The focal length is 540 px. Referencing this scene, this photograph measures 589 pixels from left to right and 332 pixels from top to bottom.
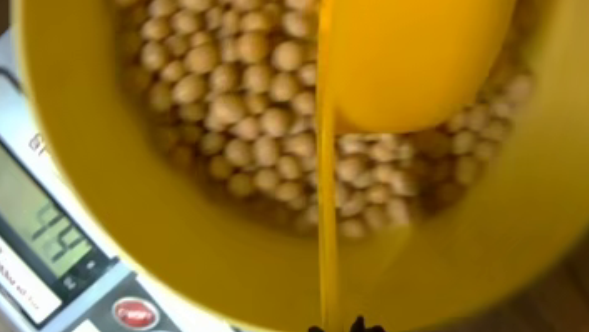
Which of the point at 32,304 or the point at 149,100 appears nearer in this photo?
the point at 149,100

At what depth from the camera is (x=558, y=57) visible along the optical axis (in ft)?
0.401

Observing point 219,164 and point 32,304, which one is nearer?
point 219,164

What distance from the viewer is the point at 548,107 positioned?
0.405 ft

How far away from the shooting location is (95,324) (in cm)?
17.8

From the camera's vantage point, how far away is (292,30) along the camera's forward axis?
0.129 m

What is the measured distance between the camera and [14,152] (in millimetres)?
171

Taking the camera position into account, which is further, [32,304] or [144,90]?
[32,304]

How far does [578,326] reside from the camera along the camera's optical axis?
18.3 centimetres

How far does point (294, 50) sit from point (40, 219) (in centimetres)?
10.2

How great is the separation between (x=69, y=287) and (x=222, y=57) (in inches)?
3.82

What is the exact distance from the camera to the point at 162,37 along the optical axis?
129 millimetres

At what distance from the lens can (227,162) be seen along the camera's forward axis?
0.134 m

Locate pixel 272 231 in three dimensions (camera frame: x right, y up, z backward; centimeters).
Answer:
(-0.5, -1.6, -13.3)

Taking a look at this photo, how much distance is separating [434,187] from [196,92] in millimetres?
62

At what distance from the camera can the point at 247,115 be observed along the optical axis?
13.2cm

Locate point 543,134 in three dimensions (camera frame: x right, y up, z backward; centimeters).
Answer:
(5.8, 0.7, -12.3)

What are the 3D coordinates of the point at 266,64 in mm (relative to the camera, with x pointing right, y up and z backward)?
(-6, 24, -131)

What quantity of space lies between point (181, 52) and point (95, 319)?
98mm

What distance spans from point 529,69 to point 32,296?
0.165m

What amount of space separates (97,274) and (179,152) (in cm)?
6.6
